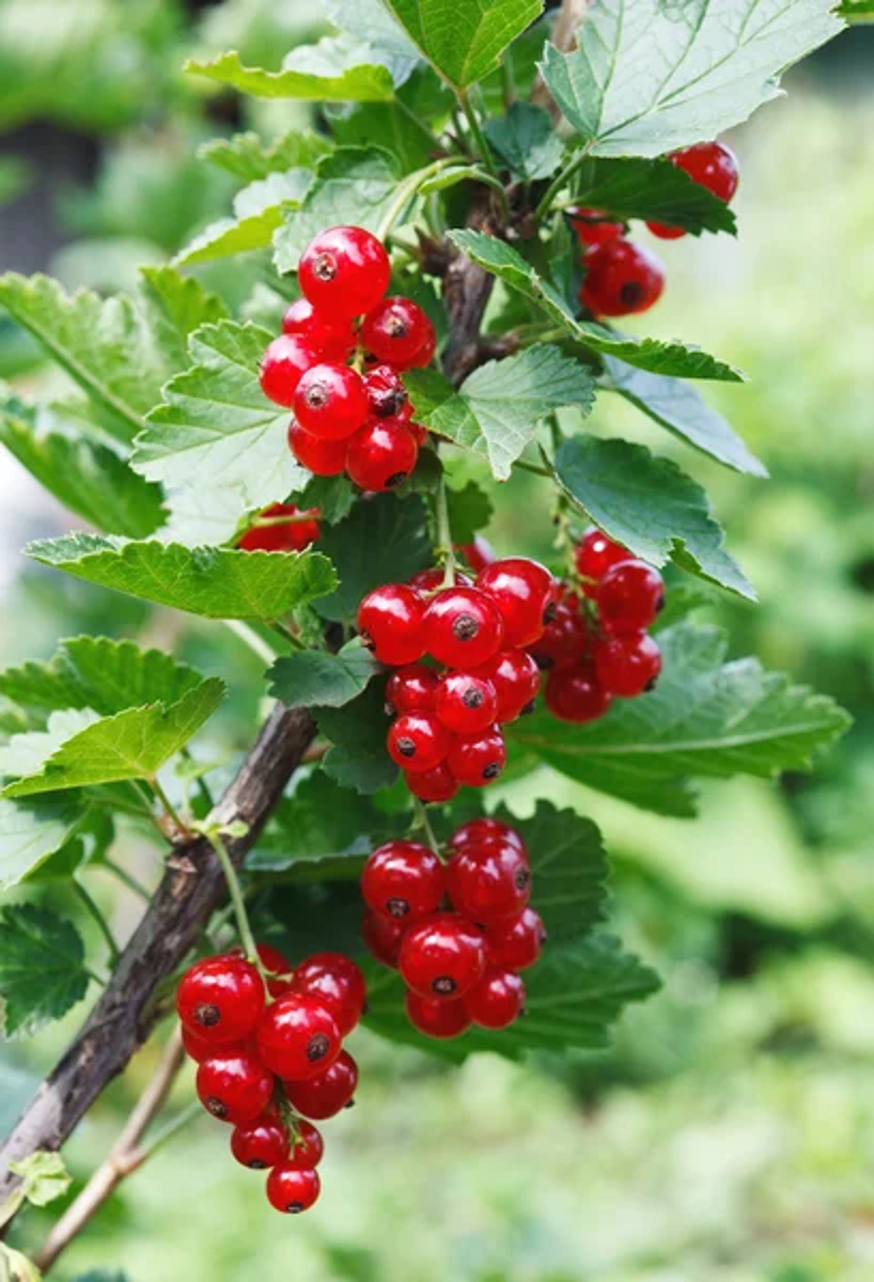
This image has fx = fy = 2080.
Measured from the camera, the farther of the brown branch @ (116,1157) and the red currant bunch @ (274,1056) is the brown branch.
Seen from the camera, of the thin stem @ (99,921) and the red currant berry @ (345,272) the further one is the thin stem.
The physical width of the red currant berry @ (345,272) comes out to 11 mm.
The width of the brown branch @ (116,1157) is 5 mm.
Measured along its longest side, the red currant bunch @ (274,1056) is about 31 mm.
